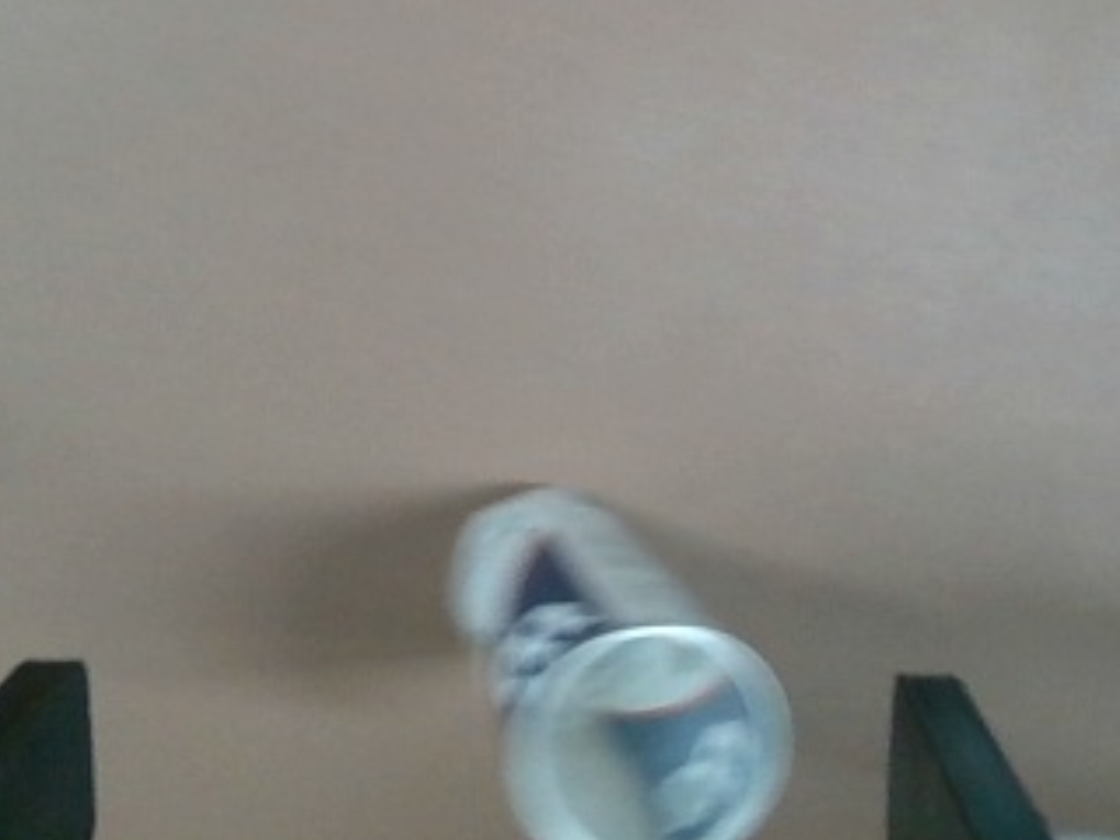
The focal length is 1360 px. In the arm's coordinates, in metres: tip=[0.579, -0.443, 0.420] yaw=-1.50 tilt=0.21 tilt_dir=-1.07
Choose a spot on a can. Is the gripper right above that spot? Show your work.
Can: at (593, 621)
Going straight down, the gripper lands at: (370, 383)
Gap right in the picture ~ 0.061 m
Gap up in the picture ~ -0.058 m
Picture right, in the arm's axes = (cos(yaw), sin(yaw)) = (cos(-1.50), sin(-1.50)) = (0.071, -0.997)
Picture up, in the arm's axes = (-sin(yaw), cos(yaw)) = (0.997, 0.071)
Move = gap right * picture right + gap up * picture up = 0.061 * (0.071, -0.997) + (-0.058) * (0.997, 0.071) = (-0.053, -0.065) m
New position = tip + move = (0.579, -0.443) + (-0.053, -0.065) = (0.526, -0.508) m
Distance to move = sqrt((-0.053)**2 + (-0.065)**2) = 0.084 m
Lined up (within 0.02 m)? 0.084 >= 0.02, so no
